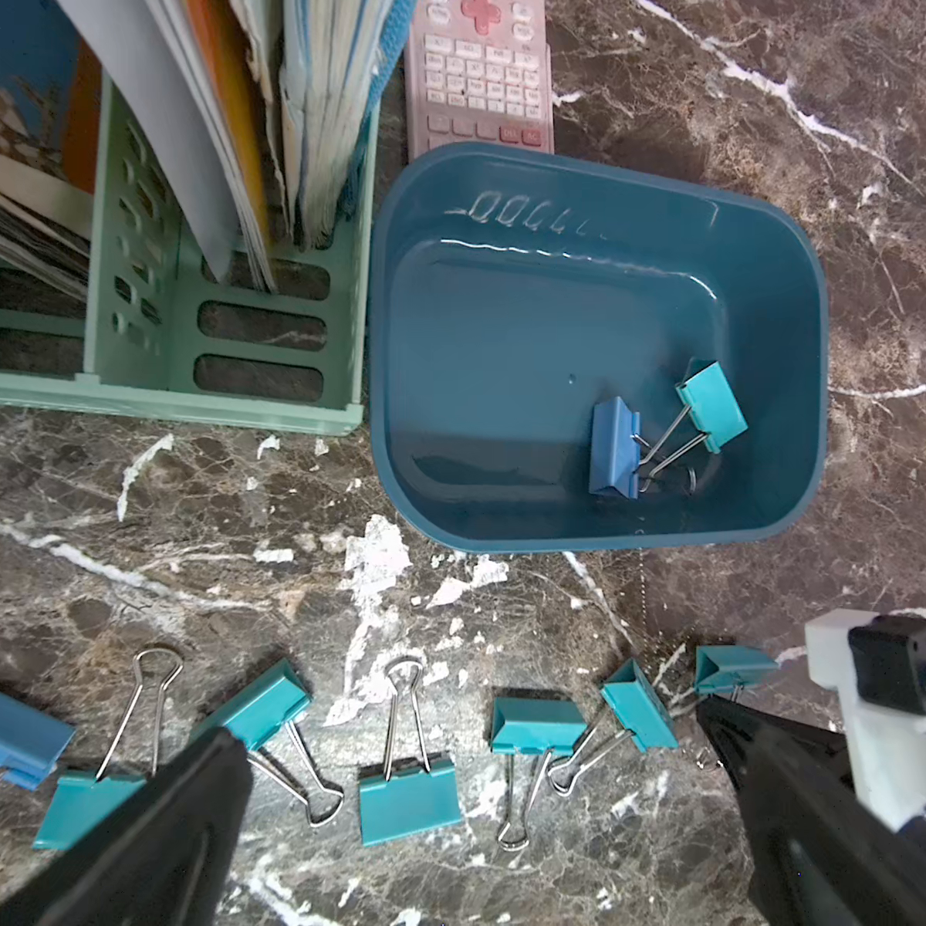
Q1. A tight bounding box around the teal clip located at <407, 802> must grow to also include the blue clip located at <726, 667>. Which side edge has to be pushed outward, the left or right one? Format: JSON
A1. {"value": "right"}

Q2. If the blue clip located at <726, 667> were pushed directly toward the centre of the photo, which way would it move in the image, left or right? Format: JSON
A2. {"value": "left"}

